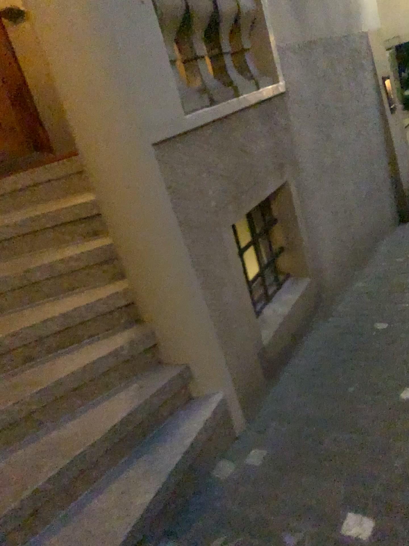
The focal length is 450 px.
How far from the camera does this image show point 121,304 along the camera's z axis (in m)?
2.03

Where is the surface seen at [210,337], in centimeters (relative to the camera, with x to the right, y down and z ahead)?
(3, 31, 201)

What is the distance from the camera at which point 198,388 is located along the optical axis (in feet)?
6.61

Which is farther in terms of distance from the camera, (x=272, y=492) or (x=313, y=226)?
(x=313, y=226)

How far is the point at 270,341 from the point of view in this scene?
2.59 metres

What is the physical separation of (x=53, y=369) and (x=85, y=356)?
0.13m

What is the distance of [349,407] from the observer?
85.2 inches

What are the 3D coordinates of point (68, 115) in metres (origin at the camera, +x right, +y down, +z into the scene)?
(-0.49, -0.55, 1.65)

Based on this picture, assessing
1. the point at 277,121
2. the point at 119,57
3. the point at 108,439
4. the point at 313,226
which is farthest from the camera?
the point at 313,226

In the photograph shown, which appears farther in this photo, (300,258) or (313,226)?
(313,226)

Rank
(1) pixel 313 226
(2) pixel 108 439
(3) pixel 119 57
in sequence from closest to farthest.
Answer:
(3) pixel 119 57
(2) pixel 108 439
(1) pixel 313 226

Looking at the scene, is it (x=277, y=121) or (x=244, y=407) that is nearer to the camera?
(x=244, y=407)

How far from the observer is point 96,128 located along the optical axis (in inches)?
63.8

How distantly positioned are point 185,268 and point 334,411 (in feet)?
3.30

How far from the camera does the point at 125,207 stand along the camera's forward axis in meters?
1.72

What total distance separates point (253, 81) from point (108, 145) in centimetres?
137

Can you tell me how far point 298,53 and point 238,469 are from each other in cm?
276

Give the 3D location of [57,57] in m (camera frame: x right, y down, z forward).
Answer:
(-0.49, -0.71, 1.54)

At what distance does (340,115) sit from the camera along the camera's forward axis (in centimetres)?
409

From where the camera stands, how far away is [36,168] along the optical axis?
2.43 m

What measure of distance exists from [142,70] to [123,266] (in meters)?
0.77

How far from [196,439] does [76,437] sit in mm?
481

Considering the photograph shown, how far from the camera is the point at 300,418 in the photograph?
7.06ft
